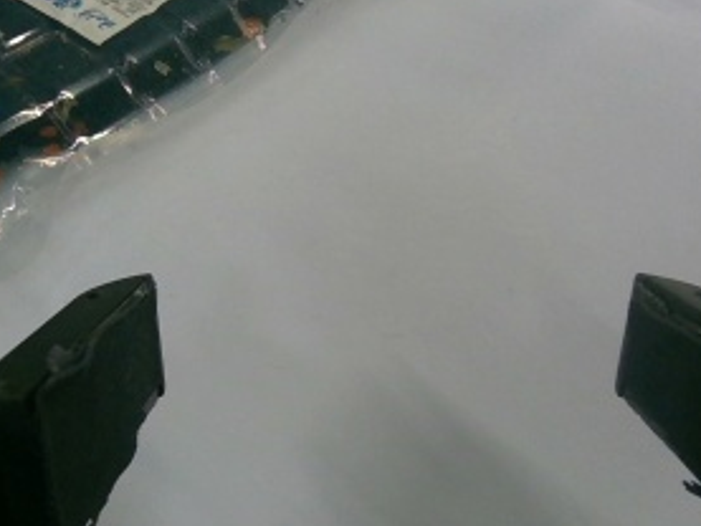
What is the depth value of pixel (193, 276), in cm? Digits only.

17.4

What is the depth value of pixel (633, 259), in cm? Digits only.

17.4

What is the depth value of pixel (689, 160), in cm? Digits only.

19.6

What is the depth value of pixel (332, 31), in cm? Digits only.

24.2

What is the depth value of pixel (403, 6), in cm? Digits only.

25.2

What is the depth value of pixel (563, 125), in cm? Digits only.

20.6

